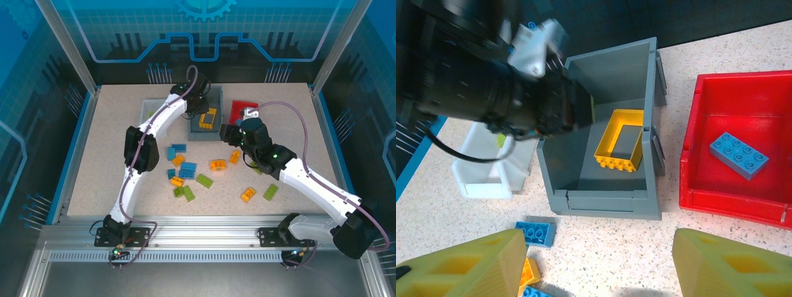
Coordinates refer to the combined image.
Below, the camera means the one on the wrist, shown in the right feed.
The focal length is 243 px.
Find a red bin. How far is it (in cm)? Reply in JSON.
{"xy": [693, 198], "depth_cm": 28.8}
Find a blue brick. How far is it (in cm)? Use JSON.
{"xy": [738, 155], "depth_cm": 31.2}
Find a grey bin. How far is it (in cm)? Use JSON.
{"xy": [606, 204], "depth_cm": 31.2}
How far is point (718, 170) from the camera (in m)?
0.332
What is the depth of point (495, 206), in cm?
45.3
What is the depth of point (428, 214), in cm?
51.1
